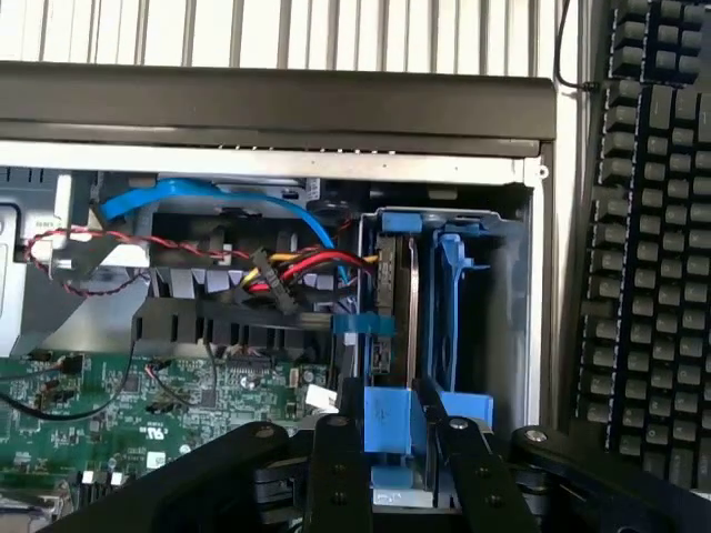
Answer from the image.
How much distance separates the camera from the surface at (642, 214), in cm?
31.0 centimetres.
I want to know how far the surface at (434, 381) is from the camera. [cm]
20.8 centimetres.
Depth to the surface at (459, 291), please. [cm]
22.6 centimetres.
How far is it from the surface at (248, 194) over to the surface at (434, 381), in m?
0.123 metres.
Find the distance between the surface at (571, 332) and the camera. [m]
0.325 metres.
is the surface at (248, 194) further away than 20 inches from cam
No.
